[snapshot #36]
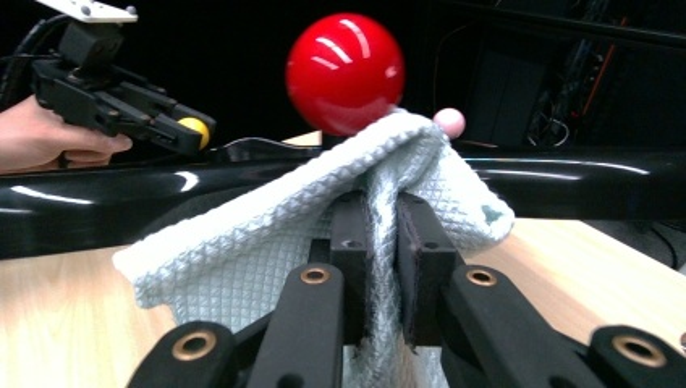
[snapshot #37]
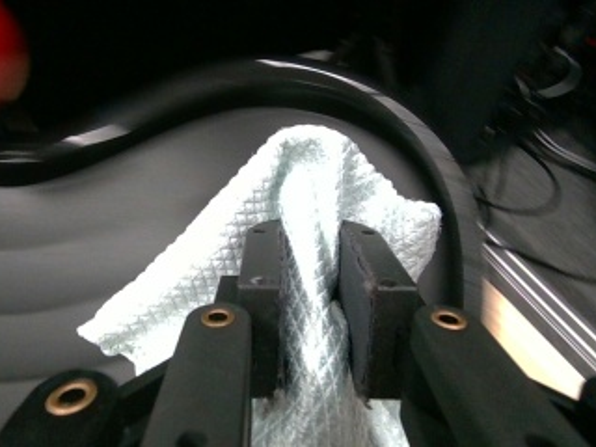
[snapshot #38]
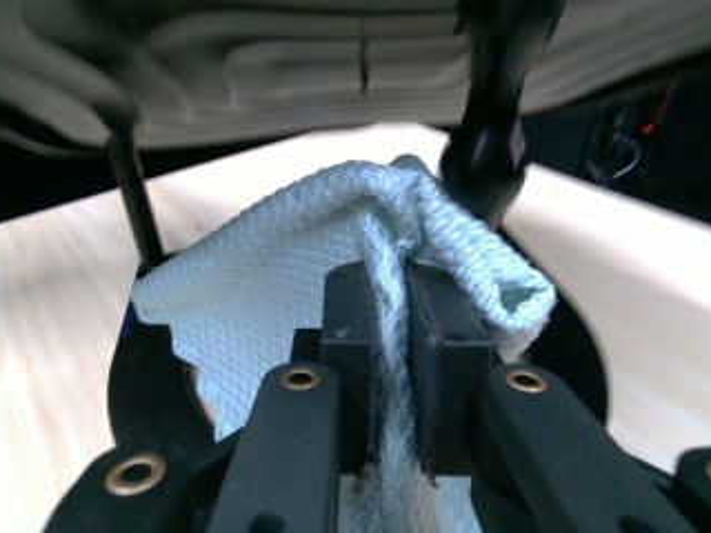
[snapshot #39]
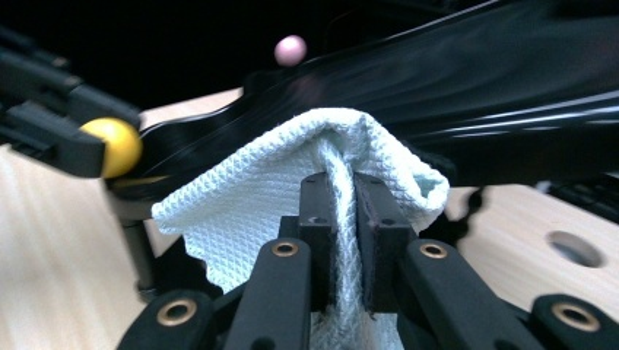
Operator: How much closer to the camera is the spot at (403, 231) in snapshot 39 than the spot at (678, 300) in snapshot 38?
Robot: 24.9 cm
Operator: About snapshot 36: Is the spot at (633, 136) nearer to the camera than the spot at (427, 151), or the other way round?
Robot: The spot at (427, 151)
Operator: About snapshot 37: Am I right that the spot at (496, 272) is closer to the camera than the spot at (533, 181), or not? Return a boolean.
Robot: True
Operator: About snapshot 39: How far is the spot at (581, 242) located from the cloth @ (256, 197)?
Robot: 38.4 cm
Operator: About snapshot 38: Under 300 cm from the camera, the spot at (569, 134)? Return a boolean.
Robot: True
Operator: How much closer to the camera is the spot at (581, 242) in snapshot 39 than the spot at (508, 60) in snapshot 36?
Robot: 84.2 cm
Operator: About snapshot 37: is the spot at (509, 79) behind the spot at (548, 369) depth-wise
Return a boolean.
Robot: True
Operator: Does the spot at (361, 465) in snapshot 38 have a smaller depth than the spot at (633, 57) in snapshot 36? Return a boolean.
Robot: True
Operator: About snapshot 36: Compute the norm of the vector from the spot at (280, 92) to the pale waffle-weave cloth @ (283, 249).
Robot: 105.1 cm
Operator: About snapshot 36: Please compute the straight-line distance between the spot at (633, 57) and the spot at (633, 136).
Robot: 32.8 cm
